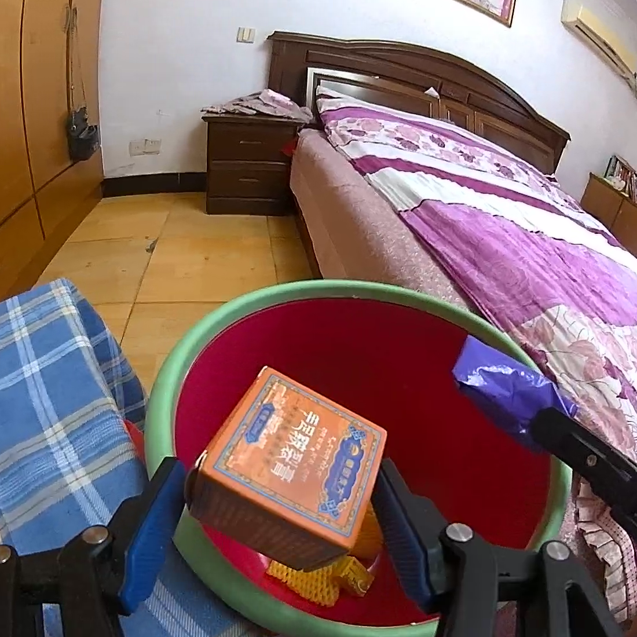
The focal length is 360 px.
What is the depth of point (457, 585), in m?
0.057
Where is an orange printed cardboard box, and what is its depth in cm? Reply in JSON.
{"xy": [292, 469], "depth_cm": 9.4}
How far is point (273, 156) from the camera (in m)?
1.439
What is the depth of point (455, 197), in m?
0.757
